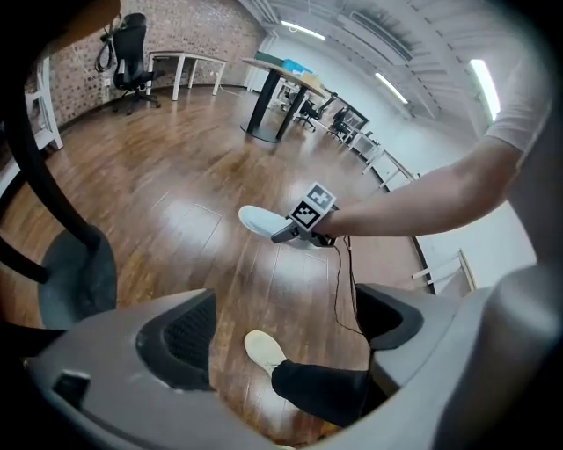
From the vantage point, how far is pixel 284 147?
1.630 m

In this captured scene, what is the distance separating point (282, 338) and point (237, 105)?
3.419 metres

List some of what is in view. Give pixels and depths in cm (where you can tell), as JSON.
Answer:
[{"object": "black trouser leg", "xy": [320, 391]}, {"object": "pale shoe", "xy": [264, 352]}, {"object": "slipper", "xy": [259, 219], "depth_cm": 45.0}]

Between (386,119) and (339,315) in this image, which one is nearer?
(339,315)

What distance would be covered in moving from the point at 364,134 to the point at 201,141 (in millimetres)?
5474

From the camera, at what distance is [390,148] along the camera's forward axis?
3.795 meters

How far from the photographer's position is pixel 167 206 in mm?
547

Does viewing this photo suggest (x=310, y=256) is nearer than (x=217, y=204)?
No

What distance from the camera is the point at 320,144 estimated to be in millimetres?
2752

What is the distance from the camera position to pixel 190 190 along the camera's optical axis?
2.166 feet

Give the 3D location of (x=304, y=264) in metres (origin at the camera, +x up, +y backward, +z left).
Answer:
(-0.240, -0.732, -0.123)

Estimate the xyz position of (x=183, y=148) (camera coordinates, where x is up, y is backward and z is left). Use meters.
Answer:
(0.589, -0.812, 0.782)

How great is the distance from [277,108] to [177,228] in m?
4.849

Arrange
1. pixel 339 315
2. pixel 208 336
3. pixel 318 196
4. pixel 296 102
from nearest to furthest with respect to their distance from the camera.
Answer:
pixel 208 336, pixel 318 196, pixel 339 315, pixel 296 102

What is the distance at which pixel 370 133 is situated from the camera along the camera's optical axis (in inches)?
158.17

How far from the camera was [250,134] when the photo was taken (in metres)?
1.418

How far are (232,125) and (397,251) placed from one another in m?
2.728

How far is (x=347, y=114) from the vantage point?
4.270m
